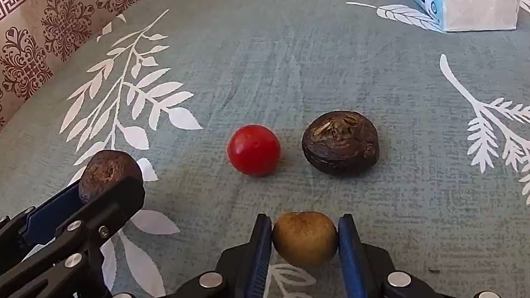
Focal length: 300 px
Prompt: In the photo, is the dark fruit at pixel (x=342, y=140) right or left of the red tomato at pixel (x=252, y=147)?
Response: right

Prompt: If the robot picked up the dark fruit at pixel (x=342, y=140) and carried it over to the little brown-green fruit at pixel (x=304, y=237), would it move up or down in the image?
Response: down

Prompt: Compared with 6.4 cm, is the red tomato at pixel (x=252, y=147) narrower? True or false?
Response: true

Prompt: To get the red tomato at pixel (x=252, y=147) to the little brown-green fruit at pixel (x=304, y=237), which way does it have to go in the frame: down or up?
Response: down

Prompt: With the red tomato at pixel (x=252, y=147) as the destination, does the little brown-green fruit at pixel (x=304, y=237) travel closer to the camera or farther from the camera?
Response: farther

Prompt: I need to know whether the dark fruit at pixel (x=342, y=140) is too wide for fingers that open to 8 cm. Is it? True or false?
Response: false

